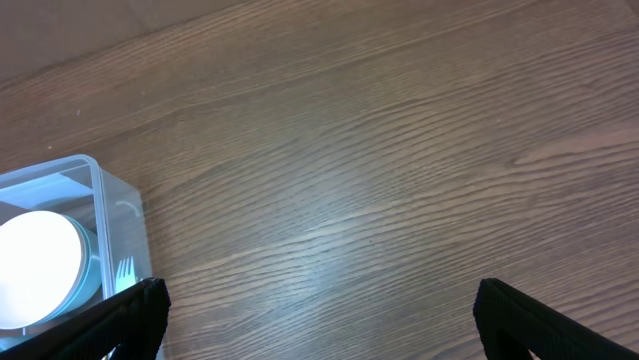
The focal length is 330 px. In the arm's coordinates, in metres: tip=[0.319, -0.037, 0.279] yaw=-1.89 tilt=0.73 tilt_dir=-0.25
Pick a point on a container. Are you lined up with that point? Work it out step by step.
Container: at (65, 186)
Going straight down, the gripper lands at: (333, 284)
Offset right in the image ≈ -0.309 m
Offset up in the image ≈ 0.106 m
Image right, in the arm's axes = (cos(yaw), sin(yaw)) = (cos(-1.89), sin(-1.89)) = (-0.314, -0.949)
Image up, in the arm's axes = (-sin(yaw), cos(yaw)) = (0.949, -0.314)
Move = offset right · image right + offset up · image up = -0.309 · (-0.314, -0.949) + 0.106 · (0.949, -0.314) = (0.198, 0.260) m
Goal = tip + move = (0.319, -0.037) + (0.198, 0.260) = (0.517, 0.223) m
Length of the move = √(0.198² + 0.260²) = 0.327 m
Lined up (within 0.02 m)? 0.327 ≥ 0.02, so no
